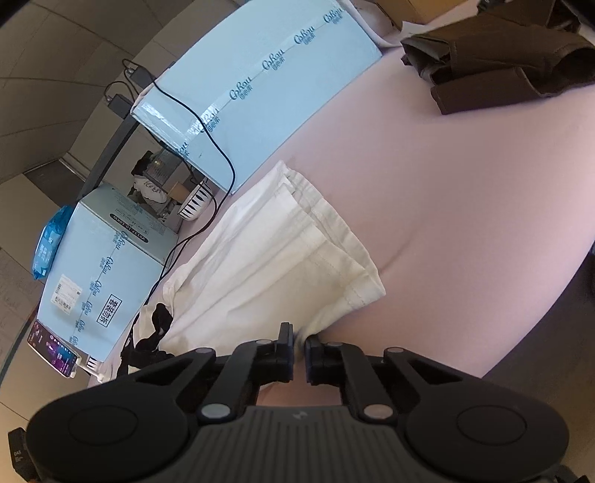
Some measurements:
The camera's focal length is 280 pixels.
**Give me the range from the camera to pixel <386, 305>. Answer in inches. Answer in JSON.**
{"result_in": 5.9}

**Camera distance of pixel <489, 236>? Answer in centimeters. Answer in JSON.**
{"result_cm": 12.4}

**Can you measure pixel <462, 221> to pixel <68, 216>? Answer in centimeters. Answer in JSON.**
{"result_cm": 74.2}

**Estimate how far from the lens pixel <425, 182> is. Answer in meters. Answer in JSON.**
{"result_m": 0.182}

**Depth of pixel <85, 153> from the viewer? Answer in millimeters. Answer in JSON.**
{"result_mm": 2881}

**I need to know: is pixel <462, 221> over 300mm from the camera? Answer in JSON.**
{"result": false}

